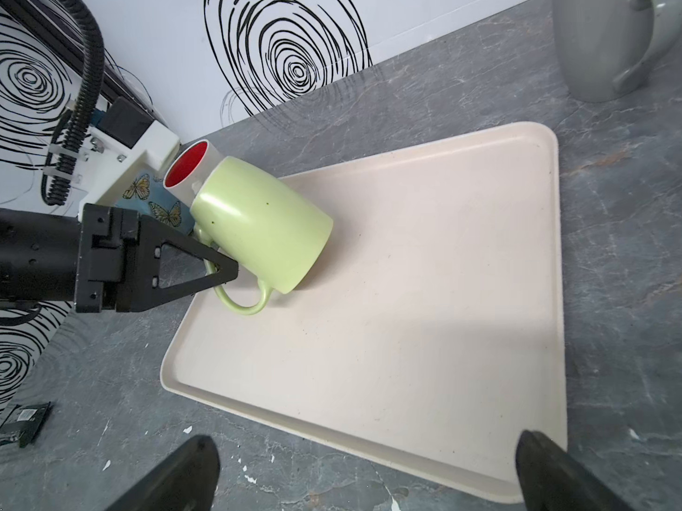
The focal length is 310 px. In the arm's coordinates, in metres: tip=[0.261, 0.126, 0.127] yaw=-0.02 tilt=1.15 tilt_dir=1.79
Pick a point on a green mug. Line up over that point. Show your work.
Green mug: pixel (261, 220)
Where the gripper would land: (459, 478)
Offset right in the image ≈ -0.112 m
Offset up in the image ≈ 0.164 m
Image right, in the arm's axes = (cos(yaw), sin(yaw)) = (cos(-0.02), sin(-0.02)) = (1.000, -0.020)
Image up, in the arm's axes = (-sin(yaw), cos(yaw)) = (0.020, 1.000)
Move = offset right · image right + offset up · image up = -0.112 · (1.000, -0.020) + 0.164 · (0.020, 1.000) = (-0.109, 0.166) m
New position = tip + move = (0.261, 0.126) + (-0.109, 0.166) = (0.152, 0.292) m
Length of the move = √((-0.109)² + 0.166²) = 0.199 m
Lined up to begin with (within 0.02 m)? 0.199 ≥ 0.02, so no
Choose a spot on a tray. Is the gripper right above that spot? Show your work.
Tray: pixel (412, 307)
Where the gripper would land: (459, 478)
Offset right in the image ≈ -0.021 m
Offset up in the image ≈ 0.110 m
Image right, in the arm's axes = (cos(yaw), sin(yaw)) = (cos(-0.02), sin(-0.02)) = (1.000, -0.020)
Image up, in the arm's axes = (-sin(yaw), cos(yaw)) = (0.020, 1.000)
Move = offset right · image right + offset up · image up = -0.021 · (1.000, -0.020) + 0.110 · (0.020, 1.000) = (-0.019, 0.110) m
New position = tip + move = (0.261, 0.126) + (-0.019, 0.110) = (0.242, 0.236) m
Length of the move = √((-0.019)² + 0.110²) = 0.112 m
Lined up (within 0.02 m)? 0.112 ≥ 0.02, so no
